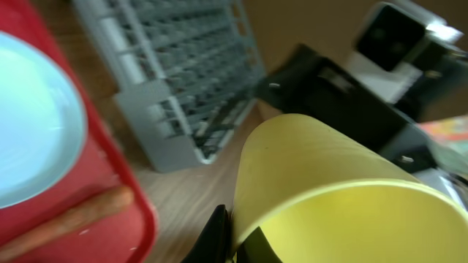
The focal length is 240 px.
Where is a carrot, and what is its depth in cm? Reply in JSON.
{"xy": [107, 204], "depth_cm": 30.7}
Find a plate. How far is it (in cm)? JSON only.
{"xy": [42, 116], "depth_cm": 28.6}
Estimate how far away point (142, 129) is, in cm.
39.7
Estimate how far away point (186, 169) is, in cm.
50.8
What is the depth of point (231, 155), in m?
0.684
